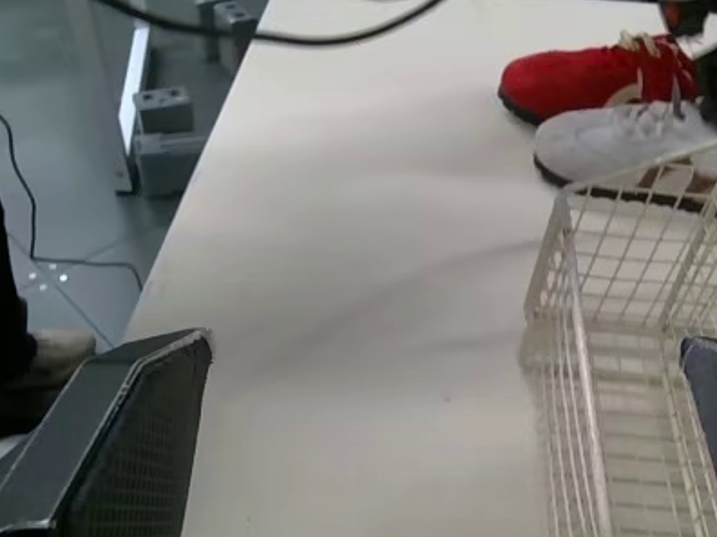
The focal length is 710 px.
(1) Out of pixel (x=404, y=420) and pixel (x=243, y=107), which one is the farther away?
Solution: Pixel (x=243, y=107)
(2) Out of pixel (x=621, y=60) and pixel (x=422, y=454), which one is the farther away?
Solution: Pixel (x=621, y=60)
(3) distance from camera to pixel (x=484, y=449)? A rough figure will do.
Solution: About 31 cm
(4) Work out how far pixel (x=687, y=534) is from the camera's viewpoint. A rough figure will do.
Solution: About 28 cm
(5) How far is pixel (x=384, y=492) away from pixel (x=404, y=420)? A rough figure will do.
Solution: About 4 cm
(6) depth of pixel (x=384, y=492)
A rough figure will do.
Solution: About 29 cm
